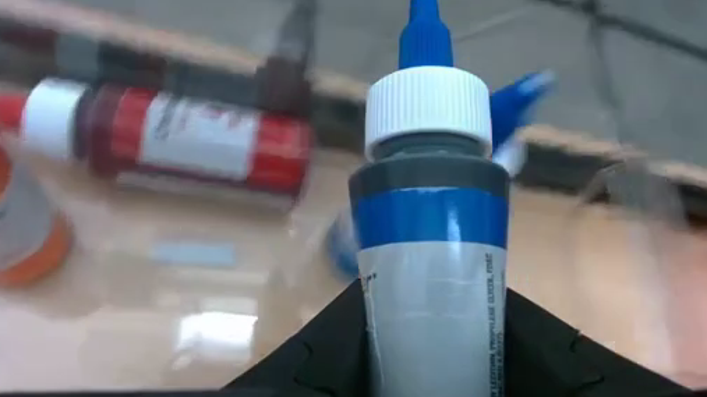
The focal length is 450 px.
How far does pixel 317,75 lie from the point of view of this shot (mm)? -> Pixel 317,75 sits about 220 millimeters away.
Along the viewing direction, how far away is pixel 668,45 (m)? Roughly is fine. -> The depth is 1.99 meters.
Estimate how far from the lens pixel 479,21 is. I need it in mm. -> Estimated at 1614 millimeters.
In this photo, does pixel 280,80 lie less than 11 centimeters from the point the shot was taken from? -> no
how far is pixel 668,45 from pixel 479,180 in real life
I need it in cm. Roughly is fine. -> 249 centimeters
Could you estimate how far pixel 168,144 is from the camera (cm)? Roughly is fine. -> Depth: 17 centimeters.
